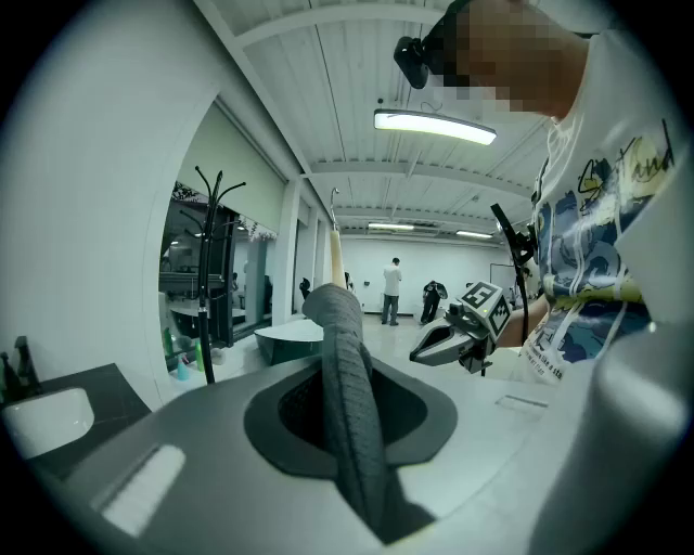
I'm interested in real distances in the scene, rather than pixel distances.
The distance from the spot at pixel (285,289) to the spot at pixel (438,310) is 385 cm.
The range from the camera to the spot at pixel (453,284) is 448 cm.
As far as I can tell, the spot at pixel (239,193) is 124 cm from the camera.
The depth of the spot at pixel (360,292) exceeds that of the spot at pixel (268,266) by 278 cm.
Comparing the spot at pixel (438,310) and the spot at pixel (285,289), the more distant object is the spot at pixel (438,310).
The camera sees the spot at pixel (363,185) at a depth of 269 cm.
